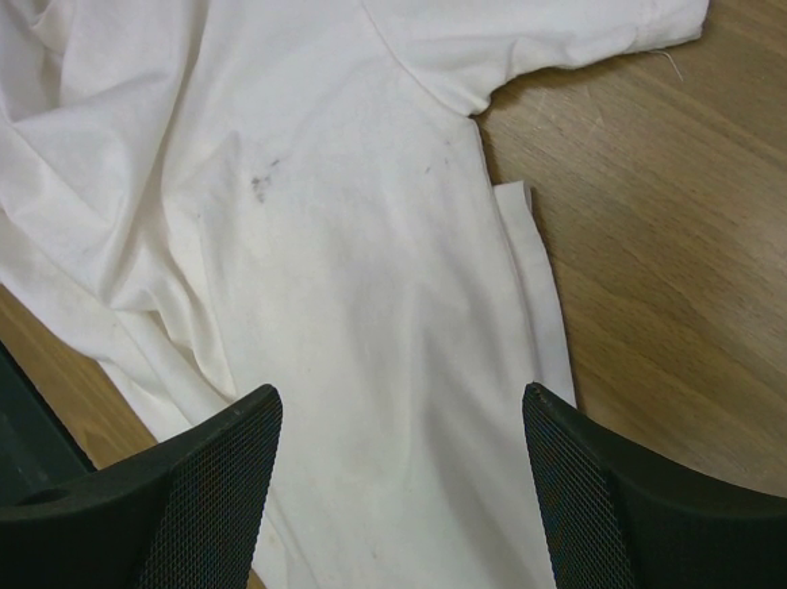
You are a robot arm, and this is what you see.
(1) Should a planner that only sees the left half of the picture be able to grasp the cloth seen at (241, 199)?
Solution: yes
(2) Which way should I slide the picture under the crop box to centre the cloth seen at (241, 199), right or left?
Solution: right
